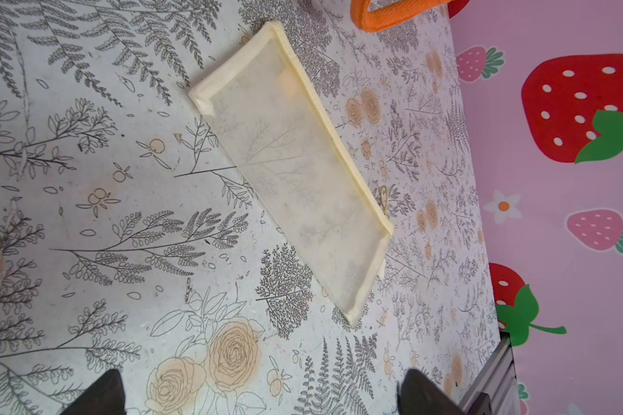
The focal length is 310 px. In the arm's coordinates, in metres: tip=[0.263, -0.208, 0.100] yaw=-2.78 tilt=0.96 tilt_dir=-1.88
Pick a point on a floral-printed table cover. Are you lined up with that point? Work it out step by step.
Floral-printed table cover: pixel (51, 220)
Spot straight below the gripper: (152, 340)
Offset right in the image ≈ -0.051 m
Offset up in the image ≈ 0.054 m
Image right, in the arm's axes = (cos(yaw), sin(yaw)) = (cos(-2.78), sin(-2.78)) = (-0.935, -0.354)
Image up, in the arm's axes = (-sin(yaw), cos(yaw)) = (0.354, -0.935)
Move = offset right × image right + offset up × image up = -0.051 × (-0.935, -0.354) + 0.054 × (0.354, -0.935) = (0.067, -0.032) m
New position = tip + move = (0.263, -0.208) + (0.067, -0.032) = (0.330, -0.240) m
Length of the move = √(0.067² + (-0.032)²) = 0.074 m
Lined up (within 0.02 m)? 0.074 ≥ 0.02, so no
